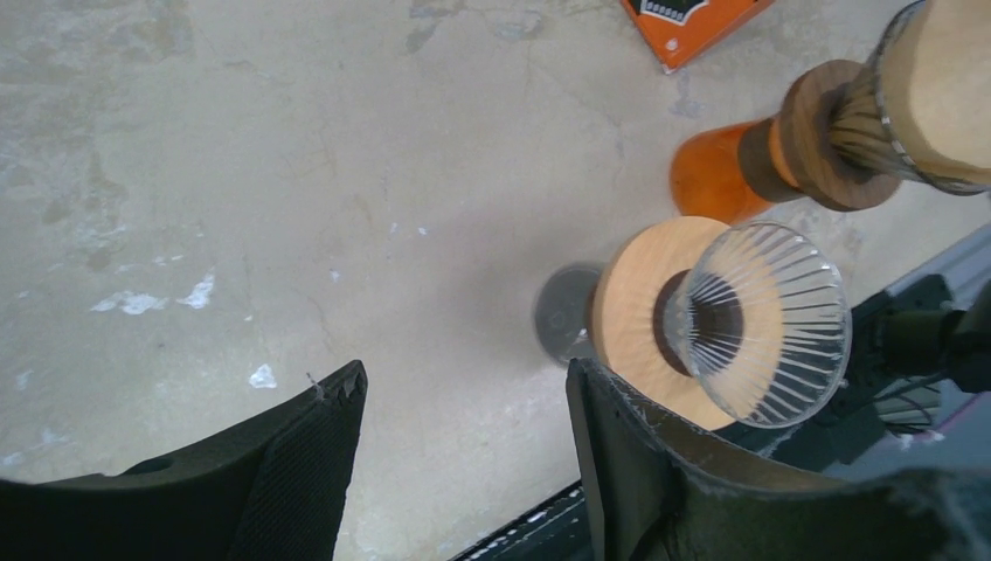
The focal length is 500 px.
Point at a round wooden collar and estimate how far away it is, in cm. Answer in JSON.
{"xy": [844, 187], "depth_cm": 31.8}
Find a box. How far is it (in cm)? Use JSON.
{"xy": [683, 26], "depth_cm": 41.4}
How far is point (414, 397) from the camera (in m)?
0.371
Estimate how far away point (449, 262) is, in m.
0.385
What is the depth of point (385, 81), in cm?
38.0
